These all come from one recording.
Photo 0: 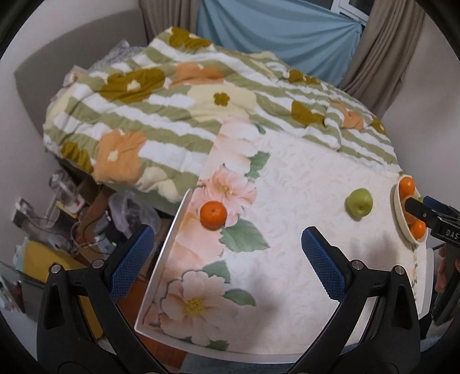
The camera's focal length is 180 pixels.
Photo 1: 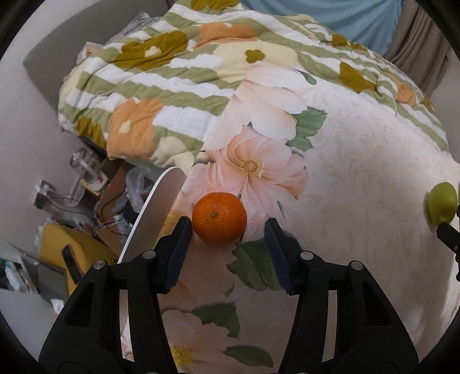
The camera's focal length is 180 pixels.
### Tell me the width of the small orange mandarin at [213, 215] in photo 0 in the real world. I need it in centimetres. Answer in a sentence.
To grasp the small orange mandarin at [213, 215] in photo 0, the gripper must open about 3.6 centimeters.

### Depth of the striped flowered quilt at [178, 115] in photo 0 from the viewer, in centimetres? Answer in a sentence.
The distance between the lens and the striped flowered quilt at [178, 115] in photo 0 is 62.3 centimeters.

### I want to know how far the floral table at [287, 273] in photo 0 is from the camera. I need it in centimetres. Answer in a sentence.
Relative to the camera, the floral table at [287, 273] in photo 0 sits at a depth of 21.1 centimeters.

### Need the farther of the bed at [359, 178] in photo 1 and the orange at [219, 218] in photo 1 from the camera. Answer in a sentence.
Between the orange at [219, 218] in photo 1 and the bed at [359, 178] in photo 1, the one that lies farther from the camera is the bed.

